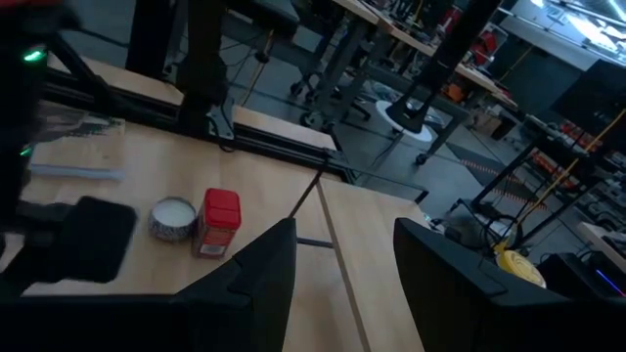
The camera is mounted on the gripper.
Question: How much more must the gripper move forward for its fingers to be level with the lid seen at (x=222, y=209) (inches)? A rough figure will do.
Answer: 11

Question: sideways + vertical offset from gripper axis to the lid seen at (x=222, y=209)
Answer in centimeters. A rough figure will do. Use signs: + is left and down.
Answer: [14, 13]

